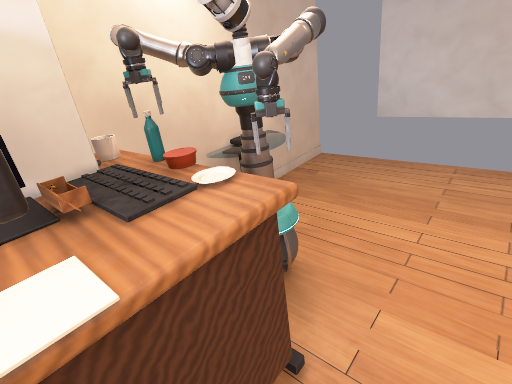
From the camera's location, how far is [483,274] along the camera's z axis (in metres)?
1.391

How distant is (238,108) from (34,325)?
101.7cm

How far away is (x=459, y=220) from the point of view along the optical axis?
182.6 cm

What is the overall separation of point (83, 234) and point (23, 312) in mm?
246

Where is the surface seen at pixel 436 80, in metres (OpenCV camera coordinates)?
(2.661, -1.644, 4.186)

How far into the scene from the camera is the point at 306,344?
3.835ft

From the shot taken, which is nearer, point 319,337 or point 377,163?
point 319,337

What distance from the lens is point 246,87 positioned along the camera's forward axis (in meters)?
1.149

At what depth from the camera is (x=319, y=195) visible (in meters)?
2.409

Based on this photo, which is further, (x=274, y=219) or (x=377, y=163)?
(x=377, y=163)

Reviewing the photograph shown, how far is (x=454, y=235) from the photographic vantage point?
1.693 meters

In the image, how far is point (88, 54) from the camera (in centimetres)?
145.4

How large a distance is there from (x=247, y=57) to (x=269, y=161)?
0.447 m

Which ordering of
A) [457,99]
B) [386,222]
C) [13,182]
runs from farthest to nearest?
[457,99] > [386,222] > [13,182]

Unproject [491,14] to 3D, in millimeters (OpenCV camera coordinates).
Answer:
(2954, -2226, 3562)

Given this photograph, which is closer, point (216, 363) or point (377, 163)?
point (216, 363)

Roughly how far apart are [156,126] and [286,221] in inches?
28.04

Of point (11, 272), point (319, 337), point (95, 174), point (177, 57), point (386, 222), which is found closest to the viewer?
point (11, 272)

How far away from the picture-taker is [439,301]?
4.197 feet

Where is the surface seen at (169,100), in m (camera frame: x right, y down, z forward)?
(-0.560, -0.593, 1.839)

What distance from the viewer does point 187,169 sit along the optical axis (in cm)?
101.6

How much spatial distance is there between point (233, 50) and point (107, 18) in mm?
865

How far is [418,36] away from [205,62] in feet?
14.167
